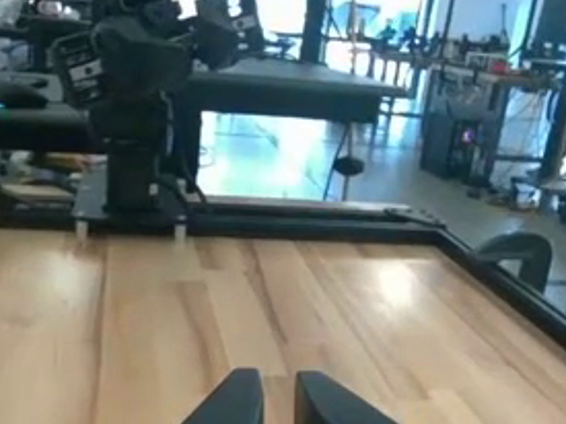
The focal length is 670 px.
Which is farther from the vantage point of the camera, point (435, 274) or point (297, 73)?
point (297, 73)

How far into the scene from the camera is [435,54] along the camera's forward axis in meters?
4.79

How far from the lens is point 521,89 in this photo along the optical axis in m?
4.53

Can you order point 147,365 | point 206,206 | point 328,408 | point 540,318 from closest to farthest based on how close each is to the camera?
1. point 328,408
2. point 147,365
3. point 540,318
4. point 206,206

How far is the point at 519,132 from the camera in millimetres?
4772

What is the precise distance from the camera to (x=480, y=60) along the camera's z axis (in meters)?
4.69

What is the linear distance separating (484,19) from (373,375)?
4874 millimetres

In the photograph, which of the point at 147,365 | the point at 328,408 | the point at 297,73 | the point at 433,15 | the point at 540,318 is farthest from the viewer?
the point at 433,15

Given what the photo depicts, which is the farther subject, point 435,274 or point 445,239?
point 445,239

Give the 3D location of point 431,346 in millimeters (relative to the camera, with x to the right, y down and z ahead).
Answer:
(121, 112, 555)

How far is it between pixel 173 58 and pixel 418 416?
13.06 inches

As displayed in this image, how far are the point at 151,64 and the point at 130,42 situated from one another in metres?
0.02

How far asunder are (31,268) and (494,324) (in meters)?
0.43

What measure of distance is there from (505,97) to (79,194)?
4.30m

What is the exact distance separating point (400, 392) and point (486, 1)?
4.90 metres

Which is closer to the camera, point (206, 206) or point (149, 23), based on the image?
point (149, 23)

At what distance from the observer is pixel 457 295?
673 mm

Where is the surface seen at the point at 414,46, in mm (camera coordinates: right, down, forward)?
(881, -1114, 4764)

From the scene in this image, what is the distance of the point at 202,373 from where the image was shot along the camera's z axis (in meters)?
0.46

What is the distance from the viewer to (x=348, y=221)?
841 mm

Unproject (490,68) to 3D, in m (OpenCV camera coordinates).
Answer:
(1.357, -0.929, 4.641)

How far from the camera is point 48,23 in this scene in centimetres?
365.3

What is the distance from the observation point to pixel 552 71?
441.2cm
